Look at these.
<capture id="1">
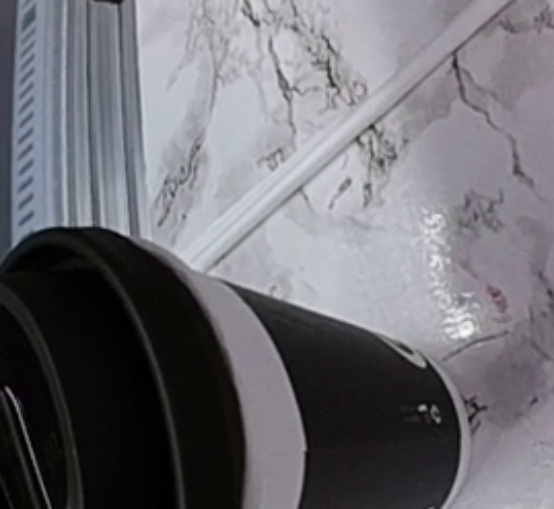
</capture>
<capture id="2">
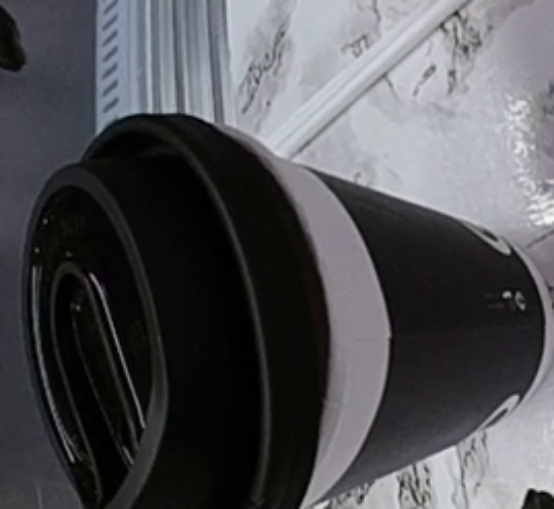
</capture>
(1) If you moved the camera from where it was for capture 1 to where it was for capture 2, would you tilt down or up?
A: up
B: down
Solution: B: down
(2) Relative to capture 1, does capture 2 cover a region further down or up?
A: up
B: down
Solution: B: down
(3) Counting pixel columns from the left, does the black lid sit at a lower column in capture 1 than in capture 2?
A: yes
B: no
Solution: A: yes
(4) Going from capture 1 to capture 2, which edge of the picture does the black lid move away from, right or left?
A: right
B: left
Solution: B: left
